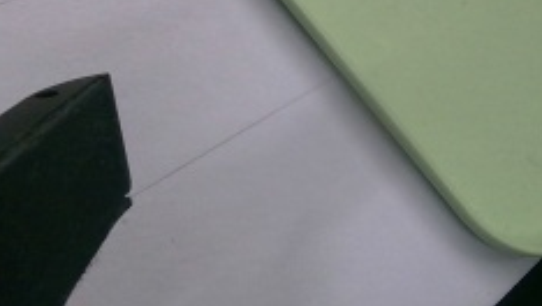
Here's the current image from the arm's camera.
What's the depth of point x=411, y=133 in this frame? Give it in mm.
195 millimeters
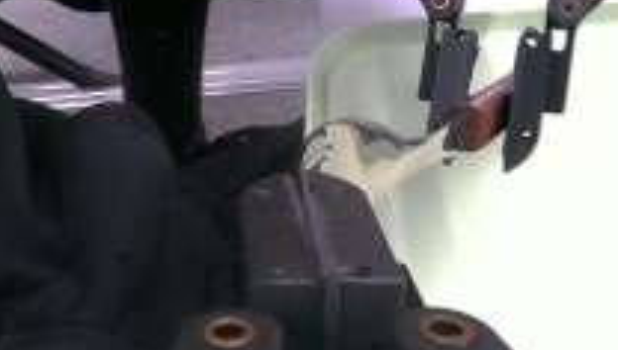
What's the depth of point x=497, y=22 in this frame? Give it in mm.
343 millimeters
